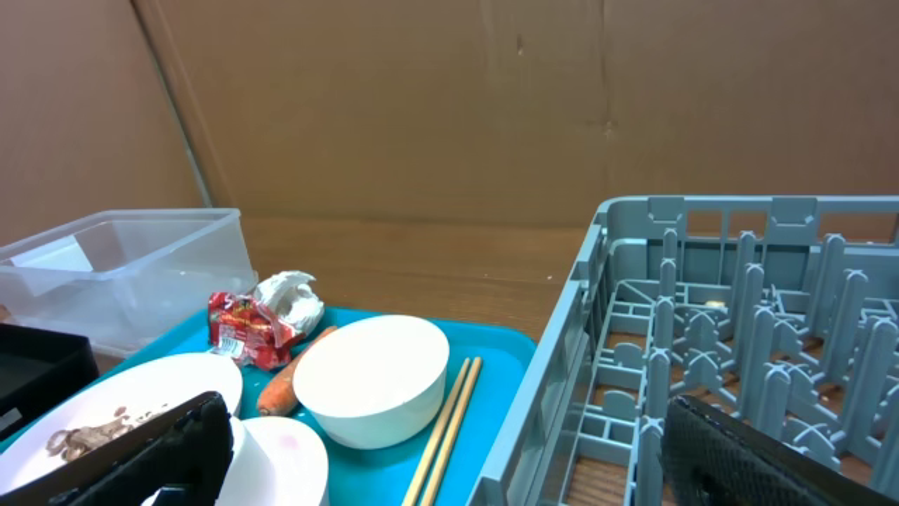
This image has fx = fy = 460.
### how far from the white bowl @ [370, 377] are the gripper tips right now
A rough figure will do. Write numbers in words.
twenty-seven centimetres

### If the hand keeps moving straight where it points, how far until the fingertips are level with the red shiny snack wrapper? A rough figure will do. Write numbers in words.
thirty-one centimetres

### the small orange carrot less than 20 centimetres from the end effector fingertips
nope

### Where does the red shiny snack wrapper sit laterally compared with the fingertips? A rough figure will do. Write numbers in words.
left: twenty centimetres

